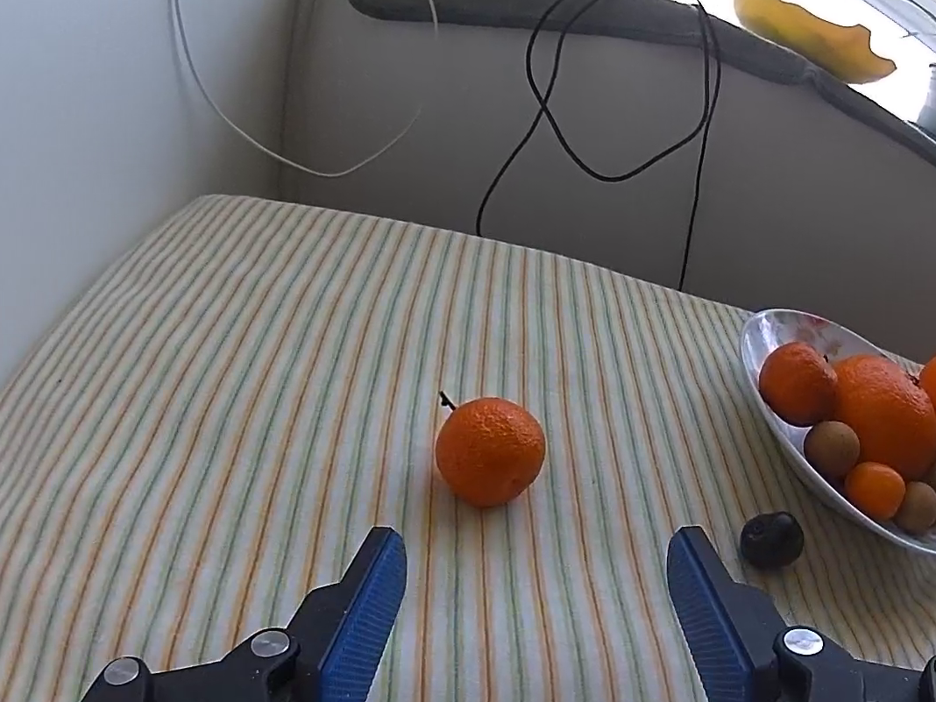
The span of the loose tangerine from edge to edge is 0.036m.
